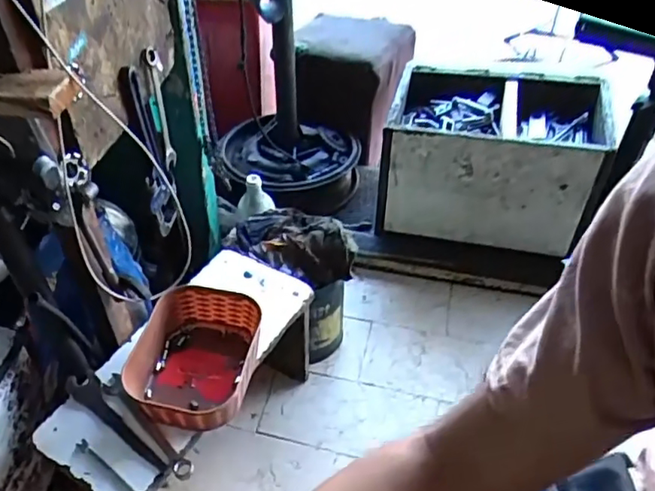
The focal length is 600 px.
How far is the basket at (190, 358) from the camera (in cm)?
86.9
